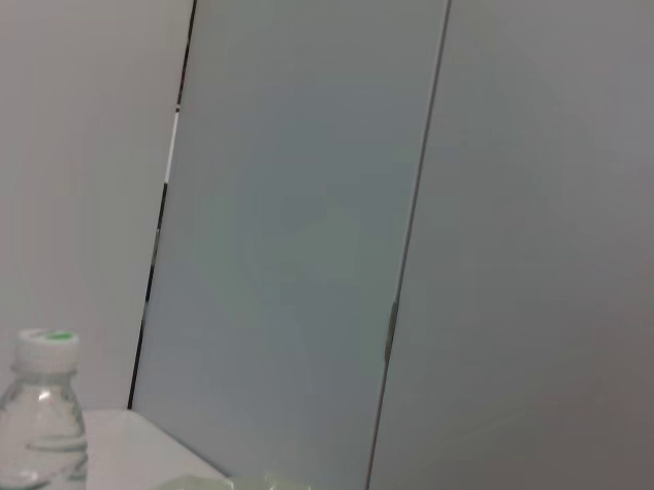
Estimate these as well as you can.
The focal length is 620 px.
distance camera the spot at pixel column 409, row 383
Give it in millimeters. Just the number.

484

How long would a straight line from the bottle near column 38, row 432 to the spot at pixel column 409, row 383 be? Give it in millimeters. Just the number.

265

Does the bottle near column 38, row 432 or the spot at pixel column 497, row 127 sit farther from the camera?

spot at pixel column 497, row 127

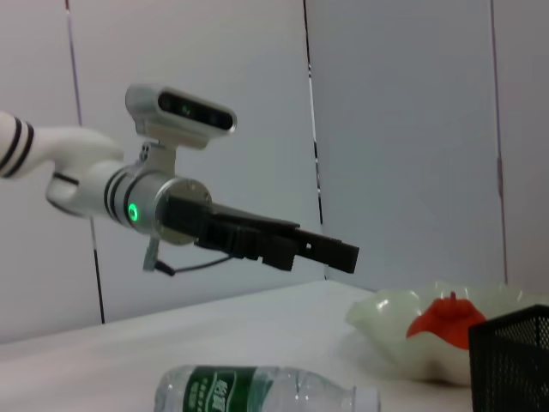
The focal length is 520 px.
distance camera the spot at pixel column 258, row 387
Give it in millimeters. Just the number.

397

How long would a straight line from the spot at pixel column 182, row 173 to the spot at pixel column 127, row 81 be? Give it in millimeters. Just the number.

171

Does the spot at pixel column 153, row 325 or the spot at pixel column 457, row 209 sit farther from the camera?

spot at pixel column 153, row 325

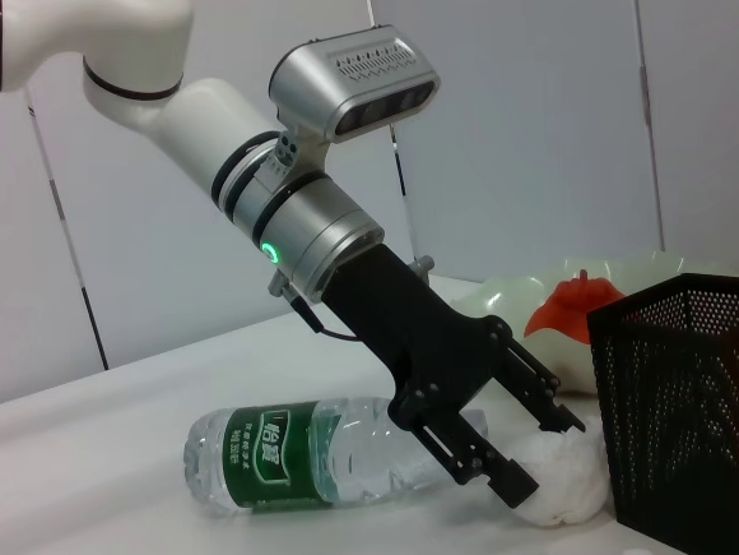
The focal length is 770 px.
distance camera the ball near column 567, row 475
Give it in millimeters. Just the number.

372

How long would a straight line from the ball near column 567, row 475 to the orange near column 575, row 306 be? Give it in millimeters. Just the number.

193

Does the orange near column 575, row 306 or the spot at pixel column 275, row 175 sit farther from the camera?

orange near column 575, row 306

